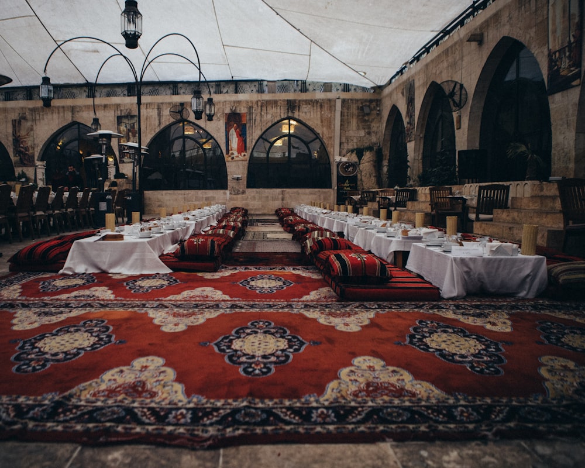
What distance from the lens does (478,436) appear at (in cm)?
128

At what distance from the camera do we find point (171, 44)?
11.2m

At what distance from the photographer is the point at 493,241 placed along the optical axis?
125 inches

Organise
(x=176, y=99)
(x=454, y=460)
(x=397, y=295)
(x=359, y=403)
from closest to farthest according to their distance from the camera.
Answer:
(x=454, y=460), (x=359, y=403), (x=397, y=295), (x=176, y=99)

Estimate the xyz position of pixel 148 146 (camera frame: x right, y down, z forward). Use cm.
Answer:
(-636, -387, 1585)

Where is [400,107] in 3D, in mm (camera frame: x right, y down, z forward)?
(4082, -4790, 13547)

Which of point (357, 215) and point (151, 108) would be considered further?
point (151, 108)

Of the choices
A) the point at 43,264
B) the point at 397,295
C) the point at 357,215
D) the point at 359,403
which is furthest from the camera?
the point at 357,215

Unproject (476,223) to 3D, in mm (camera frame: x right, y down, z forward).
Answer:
(3027, -178, 5895)

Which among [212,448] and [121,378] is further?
[121,378]

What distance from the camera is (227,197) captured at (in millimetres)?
15672

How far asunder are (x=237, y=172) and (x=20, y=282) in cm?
1249

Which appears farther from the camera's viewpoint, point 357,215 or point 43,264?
point 357,215

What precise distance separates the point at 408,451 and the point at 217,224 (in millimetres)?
5721

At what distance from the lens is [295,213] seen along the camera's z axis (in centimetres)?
1238

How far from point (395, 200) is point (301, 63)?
18.4 feet

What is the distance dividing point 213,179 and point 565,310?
1457cm

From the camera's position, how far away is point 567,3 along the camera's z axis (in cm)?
616

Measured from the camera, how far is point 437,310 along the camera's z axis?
8.88 feet

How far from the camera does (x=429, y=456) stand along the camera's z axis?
1.19m

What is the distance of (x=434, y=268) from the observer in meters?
3.22

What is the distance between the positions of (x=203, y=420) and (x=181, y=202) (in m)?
15.1

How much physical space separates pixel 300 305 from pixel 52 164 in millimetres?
17619
